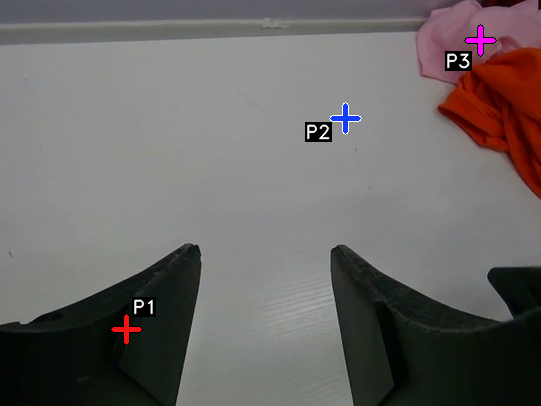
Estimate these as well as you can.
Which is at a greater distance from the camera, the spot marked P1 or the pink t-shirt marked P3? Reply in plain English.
The pink t-shirt marked P3, by depth.
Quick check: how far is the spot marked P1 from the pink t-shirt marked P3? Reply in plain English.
approx 21.5 inches
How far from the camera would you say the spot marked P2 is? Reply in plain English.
About 17.3 inches.
